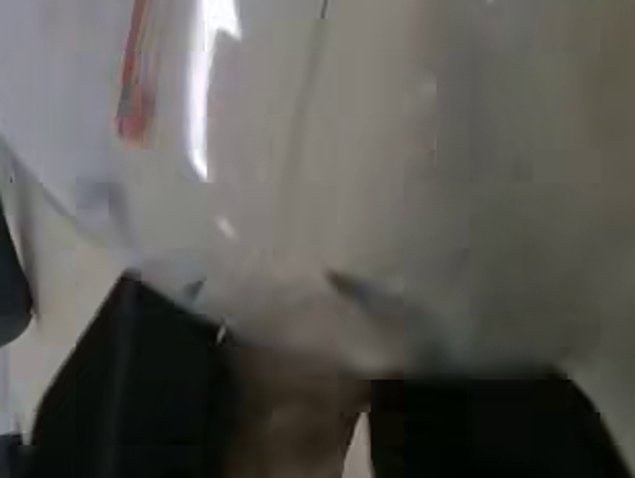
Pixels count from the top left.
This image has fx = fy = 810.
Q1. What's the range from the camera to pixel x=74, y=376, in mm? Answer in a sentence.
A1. Seen from the camera, pixel x=74, y=376 lies at a depth of 68 mm.

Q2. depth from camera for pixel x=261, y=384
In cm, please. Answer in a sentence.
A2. Pixel x=261, y=384 is at a depth of 7.4 cm.

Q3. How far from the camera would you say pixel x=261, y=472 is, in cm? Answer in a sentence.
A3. From where the picture was taken, pixel x=261, y=472 is about 7.7 cm away.

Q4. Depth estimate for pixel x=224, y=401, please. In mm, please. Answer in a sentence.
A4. The depth of pixel x=224, y=401 is 73 mm.

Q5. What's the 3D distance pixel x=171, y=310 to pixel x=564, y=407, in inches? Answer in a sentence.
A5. Pixel x=171, y=310 and pixel x=564, y=407 sit about 1.3 in from each other.

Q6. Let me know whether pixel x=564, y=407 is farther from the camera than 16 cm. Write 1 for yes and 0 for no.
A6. 0

